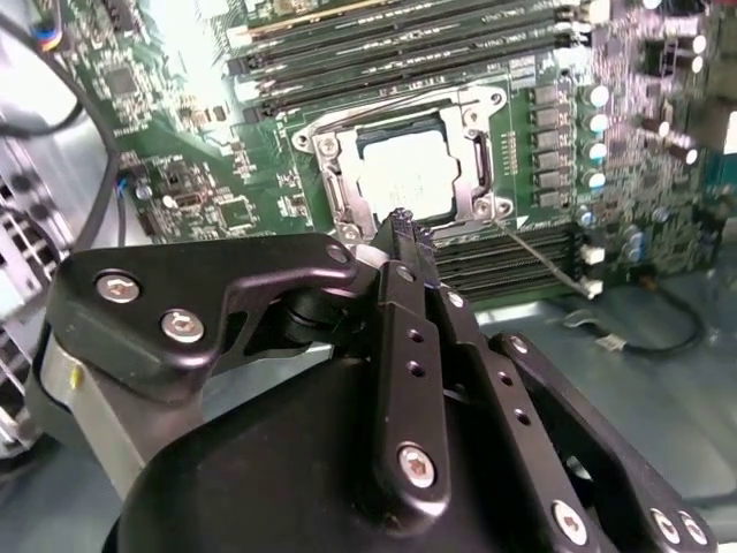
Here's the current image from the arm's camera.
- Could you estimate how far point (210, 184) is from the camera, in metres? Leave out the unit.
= 0.234
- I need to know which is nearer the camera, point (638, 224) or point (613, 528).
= point (613, 528)
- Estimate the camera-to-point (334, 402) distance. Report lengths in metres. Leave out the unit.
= 0.076
